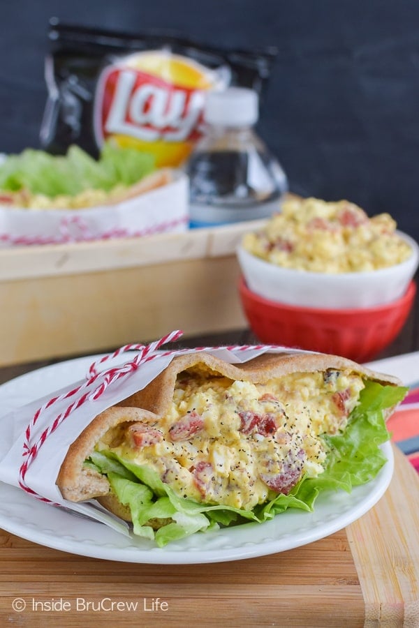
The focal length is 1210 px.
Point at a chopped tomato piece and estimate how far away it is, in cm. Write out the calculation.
Position in the image: (281, 481)
Opposite edges: (262, 481), (299, 478)
Apparent size = sqrt((299 - 262)^2 + (481 - 478)^2) = 37 px
Actual size ≈ 1.5 cm
Distance from the camera = focal length * actual size / apparent size = 1210 * 1.5 / 37 = 49.1 cm
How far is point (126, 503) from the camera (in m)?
0.464
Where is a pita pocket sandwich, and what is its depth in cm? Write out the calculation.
Position in the image: (232, 442)
Opposite edges: (56, 481), (406, 391)
Apparent size = sqrt((406 - 56)^2 + (481 - 391)^2) = 361 px
Actual size ≈ 14.3 cm
Distance from the camera = focal length * actual size / apparent size = 1210 * 14.3 / 361 = 47.9 cm
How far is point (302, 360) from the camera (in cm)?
49.9
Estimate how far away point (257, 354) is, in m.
0.508
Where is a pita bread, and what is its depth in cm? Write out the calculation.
Position in the image: (160, 402)
Opposite edges: (62, 464), (344, 358)
Apparent size = sqrt((344 - 62)^2 + (464 - 358)^2) = 301 px
Actual size ≈ 11.8 cm
Distance from the camera = focal length * actual size / apparent size = 1210 * 11.8 / 301 = 47.4 cm
